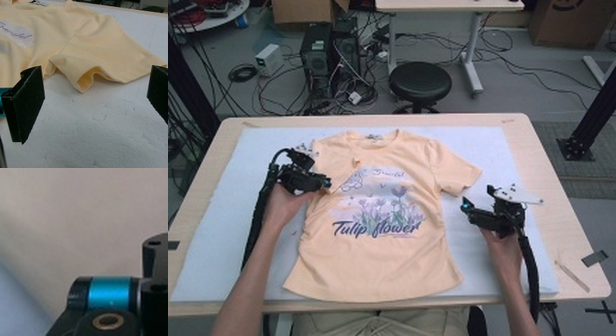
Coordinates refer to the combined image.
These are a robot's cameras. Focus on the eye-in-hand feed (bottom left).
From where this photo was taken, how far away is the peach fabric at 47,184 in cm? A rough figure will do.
15
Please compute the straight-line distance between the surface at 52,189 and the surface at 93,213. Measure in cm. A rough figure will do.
2
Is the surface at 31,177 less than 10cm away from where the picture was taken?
no
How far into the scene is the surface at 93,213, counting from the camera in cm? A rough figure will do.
14
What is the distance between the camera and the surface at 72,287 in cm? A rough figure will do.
9
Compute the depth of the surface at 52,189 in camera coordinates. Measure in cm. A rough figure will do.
15
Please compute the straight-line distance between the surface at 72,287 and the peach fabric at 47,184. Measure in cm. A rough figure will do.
7
